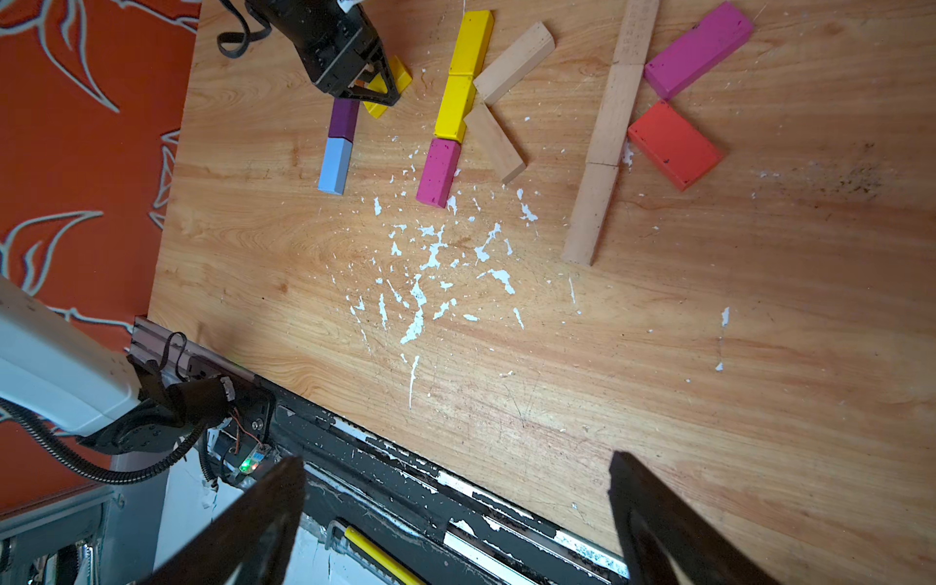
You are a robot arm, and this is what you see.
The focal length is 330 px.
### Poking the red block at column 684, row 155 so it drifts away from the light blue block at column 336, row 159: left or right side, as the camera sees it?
Left.

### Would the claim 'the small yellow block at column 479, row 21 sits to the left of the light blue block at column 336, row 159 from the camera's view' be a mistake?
Yes.

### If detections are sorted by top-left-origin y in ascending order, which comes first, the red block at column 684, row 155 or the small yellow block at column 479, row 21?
The small yellow block.

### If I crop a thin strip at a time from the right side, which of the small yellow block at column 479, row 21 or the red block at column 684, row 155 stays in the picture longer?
The small yellow block.

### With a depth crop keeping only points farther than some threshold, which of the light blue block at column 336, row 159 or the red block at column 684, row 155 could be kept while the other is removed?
The light blue block.

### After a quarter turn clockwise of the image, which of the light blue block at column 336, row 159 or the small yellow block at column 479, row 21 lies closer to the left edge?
The light blue block.

